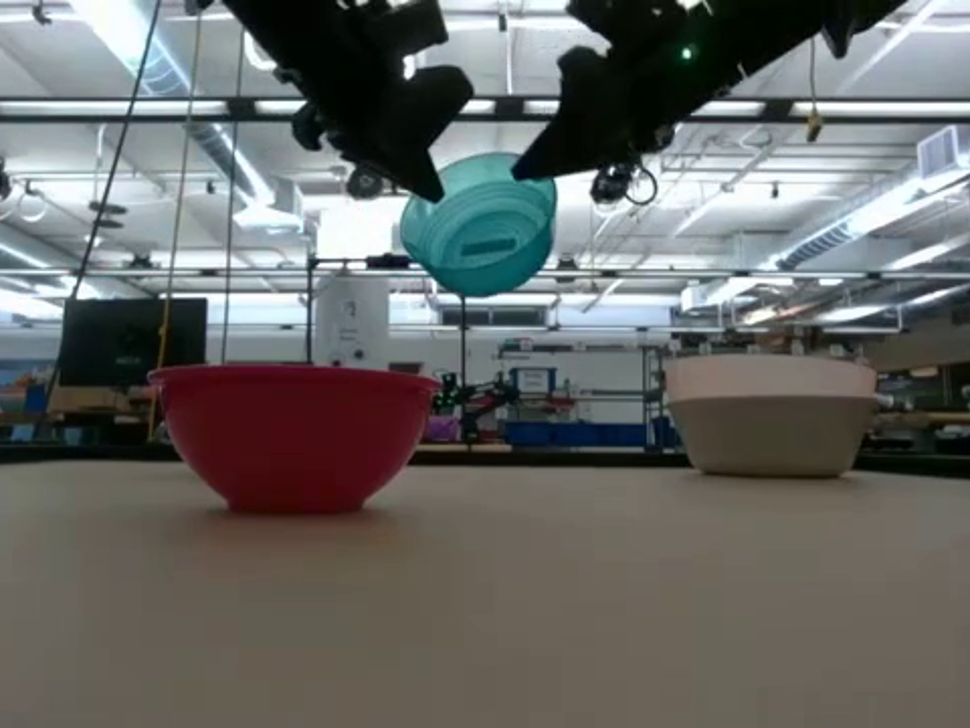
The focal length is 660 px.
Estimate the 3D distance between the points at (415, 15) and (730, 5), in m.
0.197
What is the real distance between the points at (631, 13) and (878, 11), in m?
0.150
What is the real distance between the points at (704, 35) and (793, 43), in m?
0.052
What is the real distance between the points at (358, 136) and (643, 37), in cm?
20.4
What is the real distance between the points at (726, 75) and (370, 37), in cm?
22.6
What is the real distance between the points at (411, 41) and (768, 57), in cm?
22.7
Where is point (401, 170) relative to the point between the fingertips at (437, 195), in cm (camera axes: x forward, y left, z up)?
-4.2, 2.7, 0.7
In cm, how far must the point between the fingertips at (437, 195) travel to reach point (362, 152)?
6.9
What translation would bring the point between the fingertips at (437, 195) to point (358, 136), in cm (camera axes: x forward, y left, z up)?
-3.6, 5.8, 3.4
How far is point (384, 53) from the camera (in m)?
0.436
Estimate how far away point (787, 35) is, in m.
0.388
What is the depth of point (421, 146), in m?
0.399
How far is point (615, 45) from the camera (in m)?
0.422
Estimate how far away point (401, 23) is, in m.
0.441
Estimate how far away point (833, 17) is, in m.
0.373
